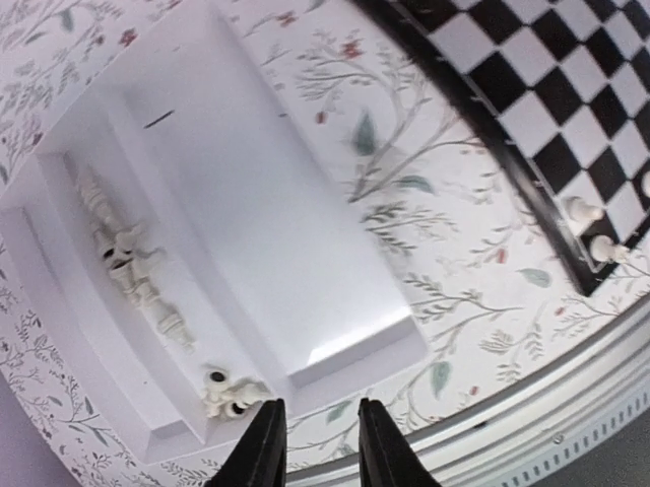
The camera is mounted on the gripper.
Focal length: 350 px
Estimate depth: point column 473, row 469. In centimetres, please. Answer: About 23.7 cm.
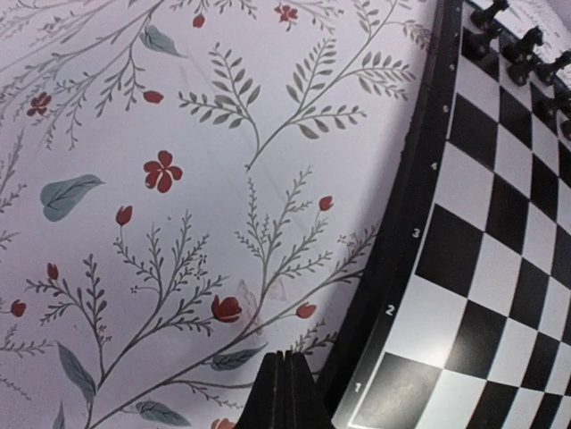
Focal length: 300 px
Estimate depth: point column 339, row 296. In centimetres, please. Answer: About 11.9 cm.
